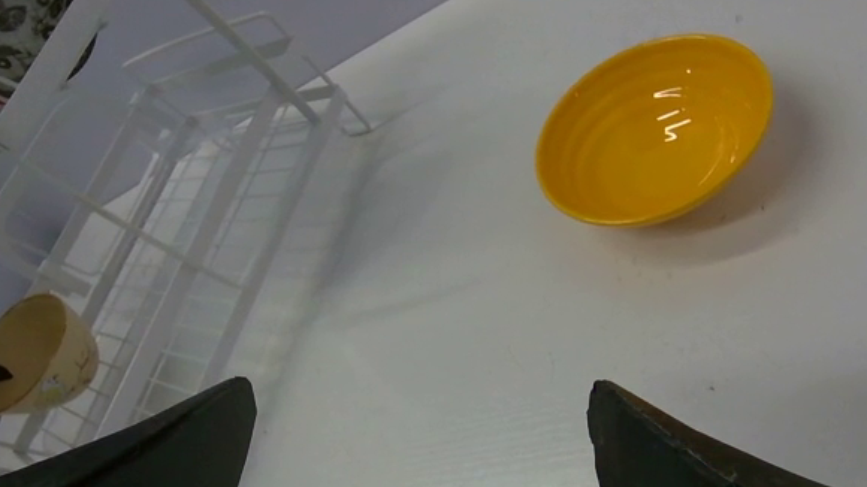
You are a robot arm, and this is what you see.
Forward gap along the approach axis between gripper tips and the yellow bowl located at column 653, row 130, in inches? Still 9 in.
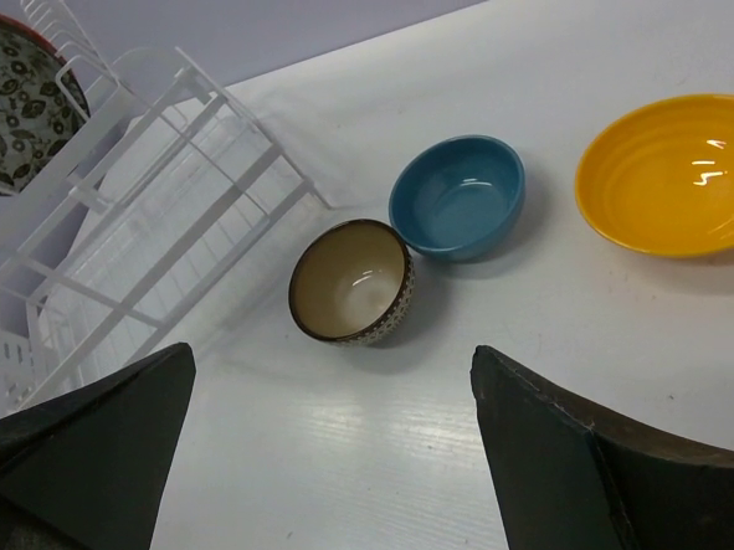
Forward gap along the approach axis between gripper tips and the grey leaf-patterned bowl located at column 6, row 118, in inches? Still 9 in.
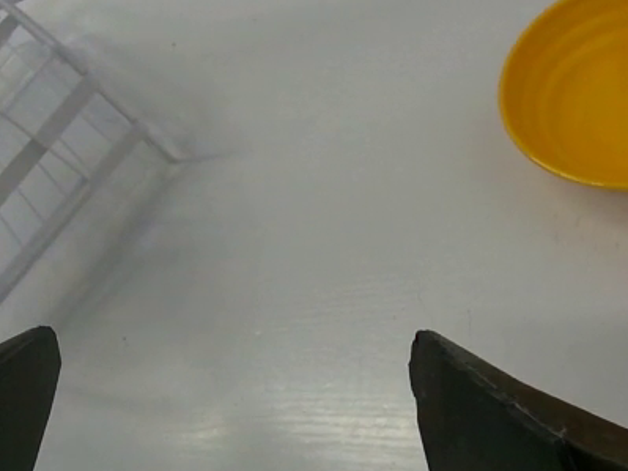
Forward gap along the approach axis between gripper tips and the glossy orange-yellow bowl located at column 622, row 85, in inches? Still 8 in.
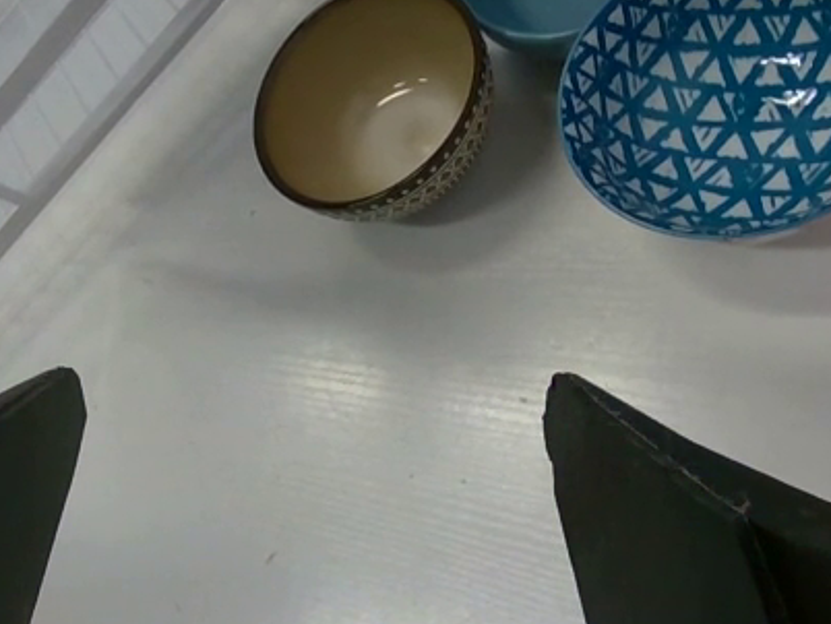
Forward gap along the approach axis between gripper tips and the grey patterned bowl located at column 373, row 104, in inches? Still 10 in.
